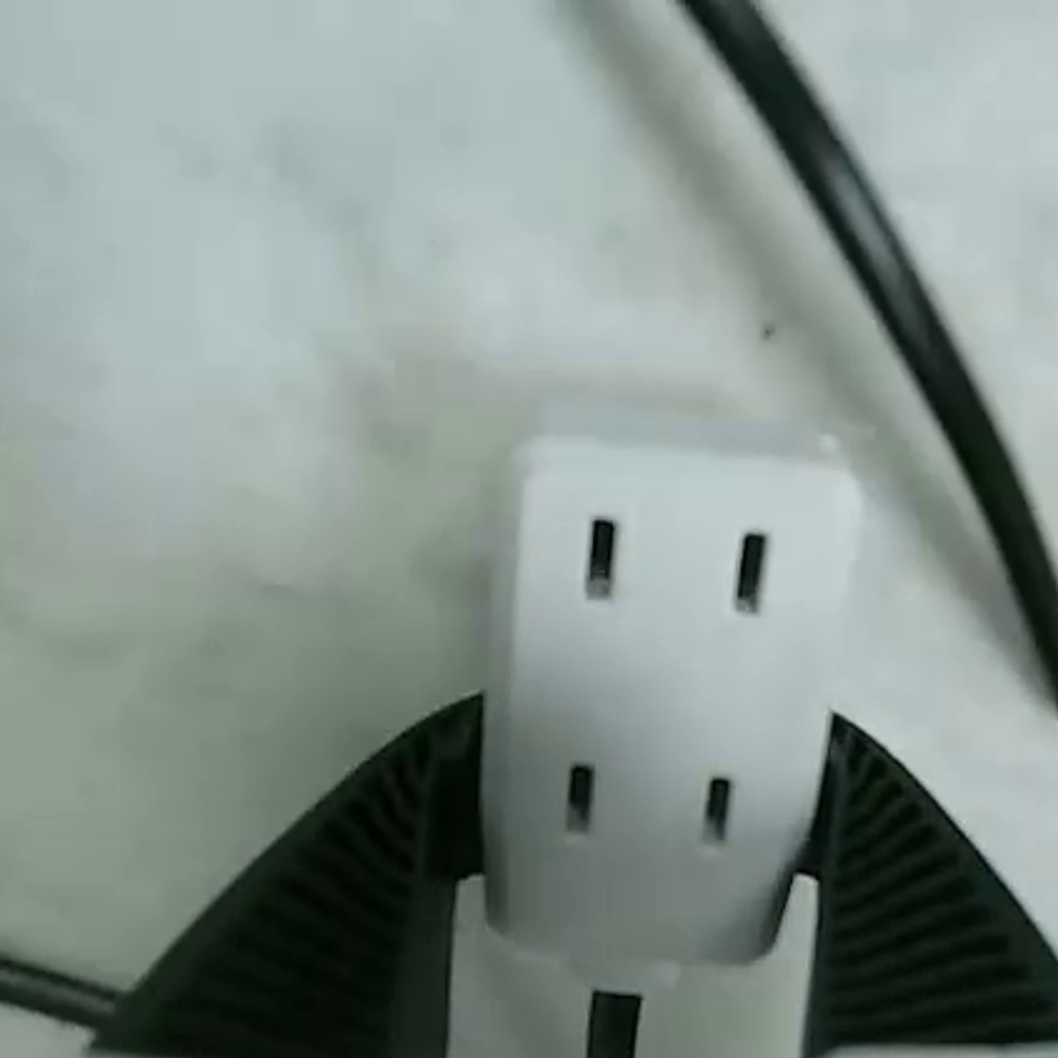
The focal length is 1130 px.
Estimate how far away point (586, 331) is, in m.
0.139
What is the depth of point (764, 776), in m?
0.113
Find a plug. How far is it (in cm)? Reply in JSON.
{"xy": [671, 586], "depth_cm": 10.7}
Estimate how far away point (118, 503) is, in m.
0.154
